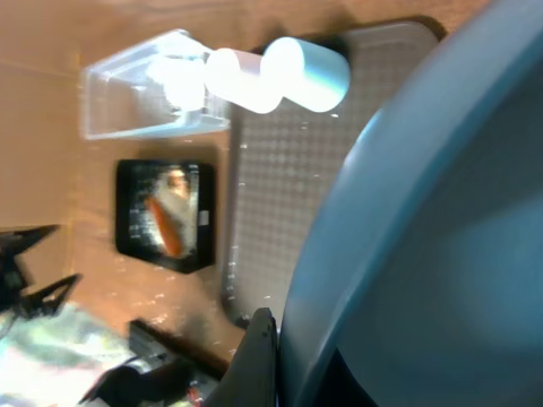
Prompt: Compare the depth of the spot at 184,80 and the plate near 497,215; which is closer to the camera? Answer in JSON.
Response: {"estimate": "plate near 497,215"}

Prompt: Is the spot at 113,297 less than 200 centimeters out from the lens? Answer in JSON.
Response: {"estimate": true}

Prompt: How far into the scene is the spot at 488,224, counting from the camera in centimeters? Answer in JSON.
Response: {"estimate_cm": 11.3}

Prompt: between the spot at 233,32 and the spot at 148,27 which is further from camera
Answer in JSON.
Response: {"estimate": "spot at 148,27"}

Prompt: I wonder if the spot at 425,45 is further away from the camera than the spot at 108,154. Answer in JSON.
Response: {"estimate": false}

